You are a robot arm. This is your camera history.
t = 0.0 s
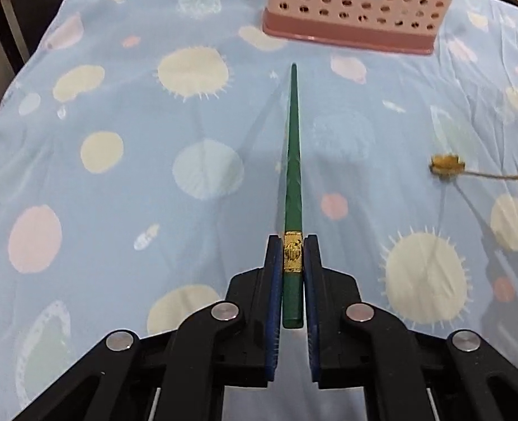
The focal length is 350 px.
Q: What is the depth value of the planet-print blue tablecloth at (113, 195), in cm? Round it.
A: 21 centimeters
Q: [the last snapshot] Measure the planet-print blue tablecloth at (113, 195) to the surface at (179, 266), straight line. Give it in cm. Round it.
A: 7 centimeters
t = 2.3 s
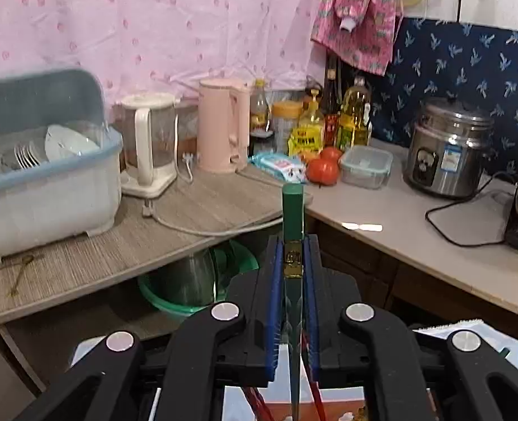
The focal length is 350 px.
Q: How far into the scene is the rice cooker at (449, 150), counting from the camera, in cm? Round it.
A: 82 centimeters
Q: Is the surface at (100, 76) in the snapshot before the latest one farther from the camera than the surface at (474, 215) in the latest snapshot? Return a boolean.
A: False
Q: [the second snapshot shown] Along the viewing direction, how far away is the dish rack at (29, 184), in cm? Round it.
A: 50 centimeters
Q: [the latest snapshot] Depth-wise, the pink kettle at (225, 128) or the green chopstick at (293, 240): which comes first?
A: The green chopstick
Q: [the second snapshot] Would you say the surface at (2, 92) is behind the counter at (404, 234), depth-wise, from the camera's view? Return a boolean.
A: False
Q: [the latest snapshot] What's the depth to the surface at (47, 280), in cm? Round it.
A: 52 centimeters
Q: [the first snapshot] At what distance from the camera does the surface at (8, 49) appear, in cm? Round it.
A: 49 centimeters
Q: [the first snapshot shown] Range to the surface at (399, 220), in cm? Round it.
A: 22 centimeters
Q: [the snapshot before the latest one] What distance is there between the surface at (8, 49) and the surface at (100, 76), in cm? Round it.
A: 46 centimeters
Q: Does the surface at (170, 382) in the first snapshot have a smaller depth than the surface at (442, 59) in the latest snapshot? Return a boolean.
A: True
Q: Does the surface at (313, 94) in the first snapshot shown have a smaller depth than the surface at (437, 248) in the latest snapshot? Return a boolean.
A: True
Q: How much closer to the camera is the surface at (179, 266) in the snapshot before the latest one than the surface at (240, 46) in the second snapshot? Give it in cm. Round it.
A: 80 centimeters
